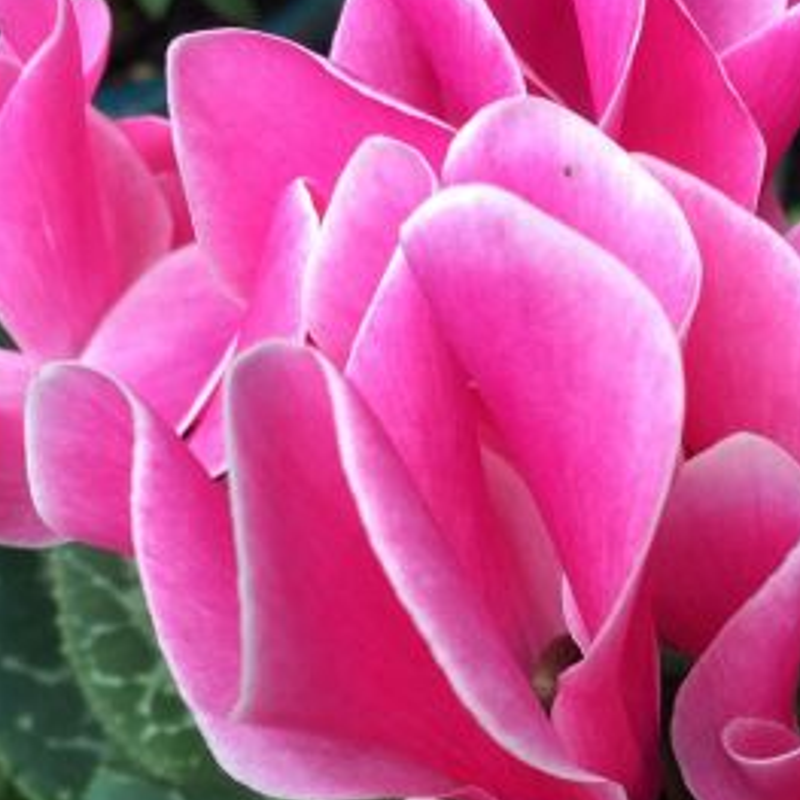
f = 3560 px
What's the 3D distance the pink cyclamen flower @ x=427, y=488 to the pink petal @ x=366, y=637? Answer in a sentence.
distance from the pink cyclamen flower @ x=427, y=488 to the pink petal @ x=366, y=637 is roughly 1.7cm
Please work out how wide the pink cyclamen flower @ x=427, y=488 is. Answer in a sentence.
The width of the pink cyclamen flower @ x=427, y=488 is 5.8cm.
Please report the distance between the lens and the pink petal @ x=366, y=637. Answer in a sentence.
By my estimate, the pink petal @ x=366, y=637 is 33.2cm from the camera.
